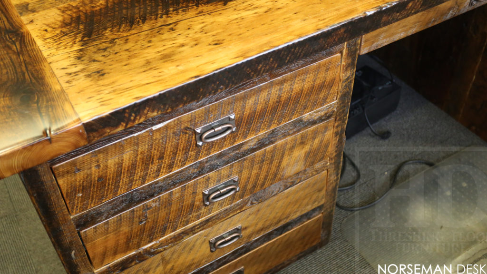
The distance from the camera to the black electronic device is 160.9 cm.
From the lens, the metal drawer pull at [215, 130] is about 96.0 cm away.
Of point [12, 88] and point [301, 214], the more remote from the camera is point [301, 214].
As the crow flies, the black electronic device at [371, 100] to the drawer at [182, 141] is 77.2 cm.
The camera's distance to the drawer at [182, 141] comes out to 94.8 cm.
